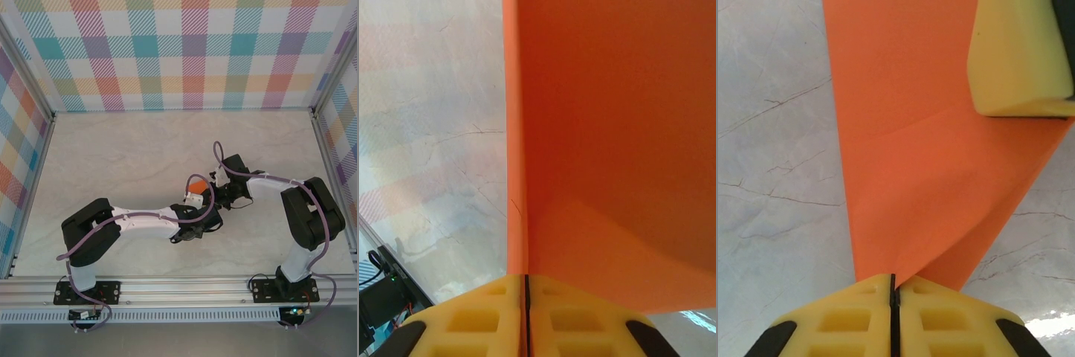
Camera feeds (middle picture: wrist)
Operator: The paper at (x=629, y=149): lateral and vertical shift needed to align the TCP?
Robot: About 3.2 cm right and 4.1 cm up.
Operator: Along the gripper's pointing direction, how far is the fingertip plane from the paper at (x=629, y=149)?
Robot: I'd say 1.8 cm.
